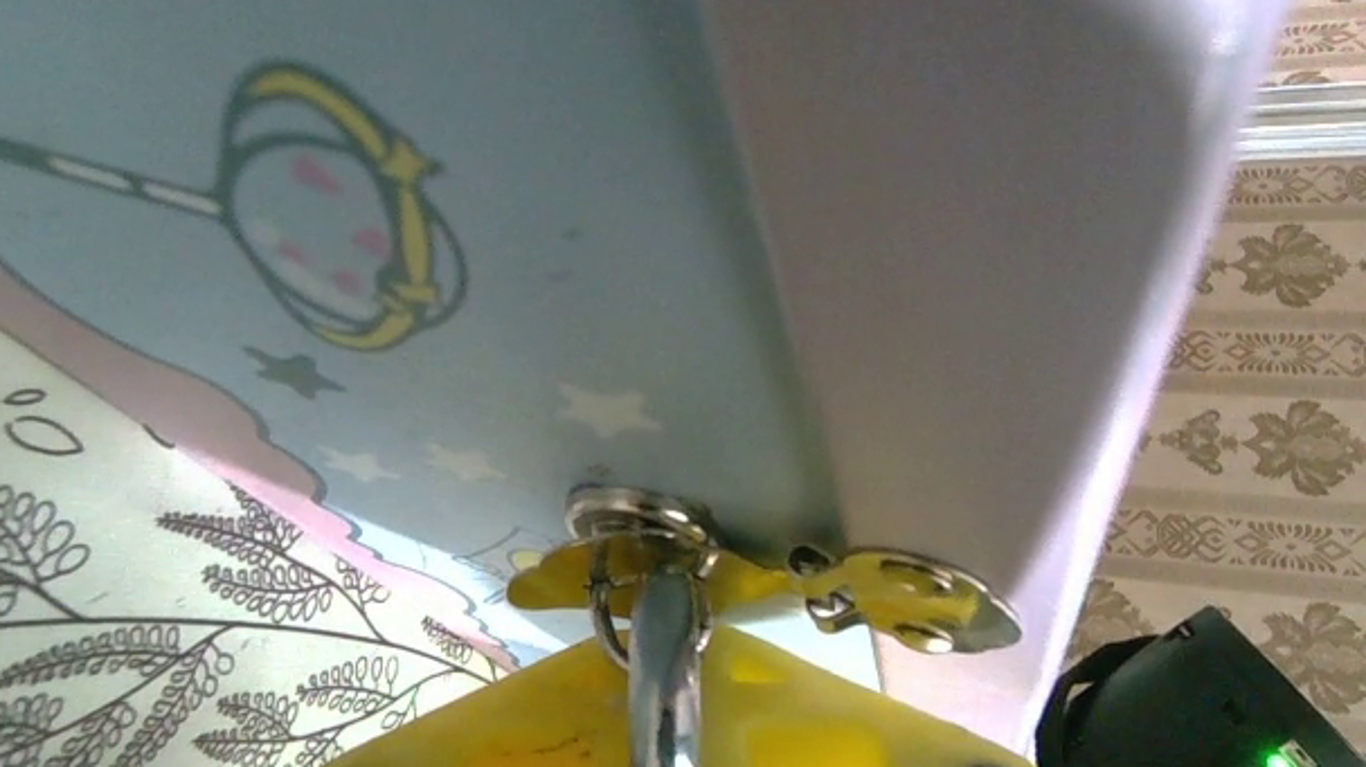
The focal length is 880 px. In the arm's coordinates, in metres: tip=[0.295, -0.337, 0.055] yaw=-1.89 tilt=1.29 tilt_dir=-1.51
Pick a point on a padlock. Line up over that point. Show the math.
Padlock: pixel (734, 592)
Spot straight below the gripper: (370, 633)
Error right in the picture ≈ -0.006 m (measured parallel to the ground, though from here the point appears right of the landing spot)
Error up in the picture ≈ 0.012 m
Picture right, in the arm's axes = (cos(yaw), sin(yaw)) = (cos(-1.89), sin(-1.89)) = (-0.314, -0.949)
Picture up, in the arm's axes = (-sin(yaw), cos(yaw)) = (0.949, -0.314)
Move = error right × picture right + error up × picture up = -0.006 × (-0.314, -0.949) + 0.012 × (0.949, -0.314) = (0.013, 0.002) m
Goal = tip + move = (0.295, -0.337) + (0.013, 0.002) = (0.308, -0.335) m
Length of the move = √(0.013² + 0.002²) = 0.013 m
Lined up to begin with (within 0.02 m)? 0.013 < 0.02, so yes
